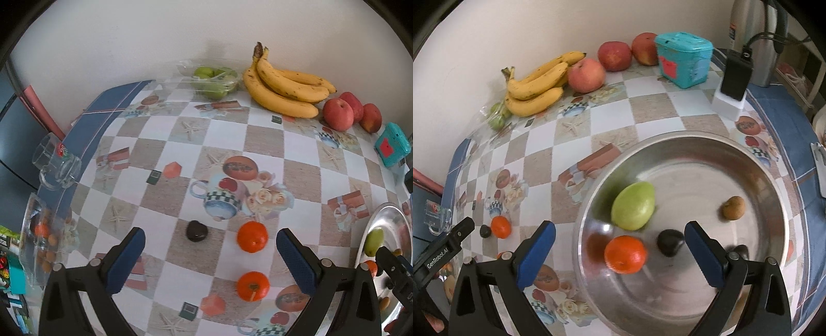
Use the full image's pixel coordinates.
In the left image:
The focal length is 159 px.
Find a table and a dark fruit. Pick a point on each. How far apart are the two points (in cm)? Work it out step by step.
Table: at (263, 145), depth ≈ 24.8 cm
Dark fruit: at (197, 230), depth ≈ 18.3 cm
Offset in the image plane ≈ 15.9 cm
Depth offset = 24.8 − 18.3 = 6.5 cm
Total distance = √(offset in the image plane² + depth offset²) = √(15.9² + 6.5²) = 17.2 cm
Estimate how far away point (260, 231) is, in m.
0.165
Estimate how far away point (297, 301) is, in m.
0.140
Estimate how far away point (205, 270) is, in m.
0.177
